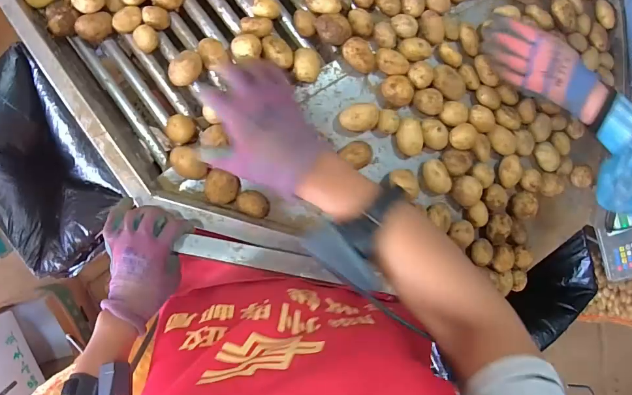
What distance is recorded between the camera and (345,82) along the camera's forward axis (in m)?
0.534

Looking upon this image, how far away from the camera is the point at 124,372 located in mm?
317

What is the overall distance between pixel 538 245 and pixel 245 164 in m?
0.514

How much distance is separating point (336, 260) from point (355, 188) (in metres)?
0.070

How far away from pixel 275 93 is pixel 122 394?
0.321m

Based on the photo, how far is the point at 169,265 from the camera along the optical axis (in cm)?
42.9

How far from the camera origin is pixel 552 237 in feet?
2.006

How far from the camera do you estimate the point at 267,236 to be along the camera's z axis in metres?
0.489

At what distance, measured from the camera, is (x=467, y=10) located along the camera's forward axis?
1.750 ft

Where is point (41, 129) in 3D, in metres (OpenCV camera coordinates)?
(-0.513, -0.154, 0.637)

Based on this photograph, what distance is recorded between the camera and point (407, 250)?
0.333m

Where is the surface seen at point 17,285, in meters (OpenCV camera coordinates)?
(-1.096, 0.300, 1.165)

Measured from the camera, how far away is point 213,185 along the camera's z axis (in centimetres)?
50.4

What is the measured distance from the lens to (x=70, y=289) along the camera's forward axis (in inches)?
44.20

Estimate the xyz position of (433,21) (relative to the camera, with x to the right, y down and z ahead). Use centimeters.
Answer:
(17.2, -24.5, 50.7)
